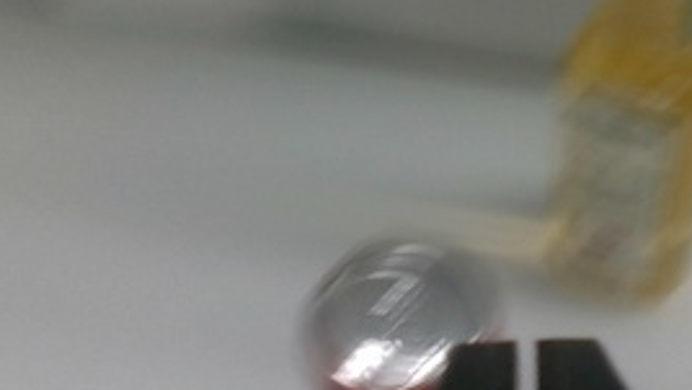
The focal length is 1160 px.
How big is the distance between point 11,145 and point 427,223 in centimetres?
21.3

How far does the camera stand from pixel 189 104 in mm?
625

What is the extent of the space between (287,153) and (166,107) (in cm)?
7.4

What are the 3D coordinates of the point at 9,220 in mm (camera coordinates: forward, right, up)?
(572, -156, -11)

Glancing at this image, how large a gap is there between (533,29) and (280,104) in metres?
0.144

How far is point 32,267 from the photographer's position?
1.811 feet

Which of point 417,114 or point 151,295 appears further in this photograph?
point 417,114

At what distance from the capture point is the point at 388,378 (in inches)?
13.34

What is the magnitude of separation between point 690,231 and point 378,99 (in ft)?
0.643

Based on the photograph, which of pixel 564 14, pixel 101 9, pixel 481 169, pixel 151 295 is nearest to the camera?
pixel 151 295

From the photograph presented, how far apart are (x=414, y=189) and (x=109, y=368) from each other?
0.163 meters

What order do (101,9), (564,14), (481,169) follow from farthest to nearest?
(101,9)
(564,14)
(481,169)

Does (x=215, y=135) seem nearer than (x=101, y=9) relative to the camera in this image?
Yes

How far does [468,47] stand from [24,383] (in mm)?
294

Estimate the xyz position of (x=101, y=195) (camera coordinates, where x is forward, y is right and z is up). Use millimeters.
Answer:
(582, -116, 1)

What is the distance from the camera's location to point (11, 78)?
642 mm

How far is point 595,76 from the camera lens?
0.444 m

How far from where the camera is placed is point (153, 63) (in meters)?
0.649

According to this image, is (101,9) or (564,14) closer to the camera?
(564,14)

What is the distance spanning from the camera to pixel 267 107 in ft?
2.039

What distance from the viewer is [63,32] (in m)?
0.668

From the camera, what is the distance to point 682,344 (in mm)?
500

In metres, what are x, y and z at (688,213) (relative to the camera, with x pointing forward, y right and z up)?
(0.478, 0.143, -0.008)
